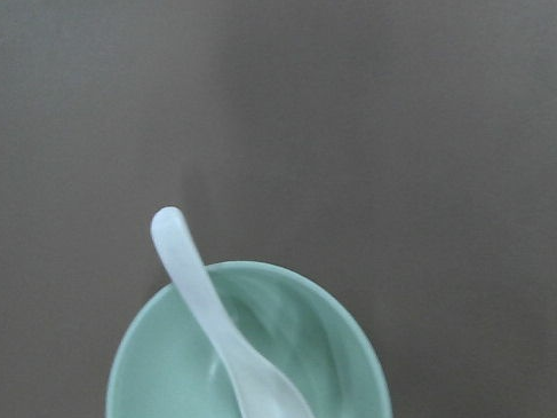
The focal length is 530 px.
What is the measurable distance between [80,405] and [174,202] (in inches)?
5.26

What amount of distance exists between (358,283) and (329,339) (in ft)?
0.121

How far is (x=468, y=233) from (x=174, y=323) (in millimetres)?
154

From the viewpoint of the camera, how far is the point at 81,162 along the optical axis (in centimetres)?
34.9

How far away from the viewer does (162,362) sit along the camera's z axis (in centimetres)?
26.3

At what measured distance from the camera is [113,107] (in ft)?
1.142

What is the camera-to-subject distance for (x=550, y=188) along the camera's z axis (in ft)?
0.836

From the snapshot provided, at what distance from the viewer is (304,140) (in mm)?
301

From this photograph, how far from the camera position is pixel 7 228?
36.1 cm

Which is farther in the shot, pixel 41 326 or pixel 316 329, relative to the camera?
pixel 41 326

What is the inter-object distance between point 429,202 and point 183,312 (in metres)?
0.137

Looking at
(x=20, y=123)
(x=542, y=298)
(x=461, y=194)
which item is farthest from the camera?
(x=20, y=123)

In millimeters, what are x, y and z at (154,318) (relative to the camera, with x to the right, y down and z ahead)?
(-59, 53, 257)

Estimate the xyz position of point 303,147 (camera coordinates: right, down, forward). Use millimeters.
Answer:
(14, -35, 300)

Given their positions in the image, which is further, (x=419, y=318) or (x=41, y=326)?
(x=41, y=326)

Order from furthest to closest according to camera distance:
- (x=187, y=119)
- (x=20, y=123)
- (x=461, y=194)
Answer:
(x=20, y=123)
(x=187, y=119)
(x=461, y=194)

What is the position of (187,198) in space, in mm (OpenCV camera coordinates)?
(-54, -6, 318)

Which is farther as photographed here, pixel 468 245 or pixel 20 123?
pixel 20 123

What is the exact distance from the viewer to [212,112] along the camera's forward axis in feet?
1.058

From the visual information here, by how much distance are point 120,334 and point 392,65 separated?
8.71 inches

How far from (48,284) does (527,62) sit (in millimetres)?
309

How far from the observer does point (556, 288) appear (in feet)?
0.809

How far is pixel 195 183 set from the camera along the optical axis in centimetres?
31.8
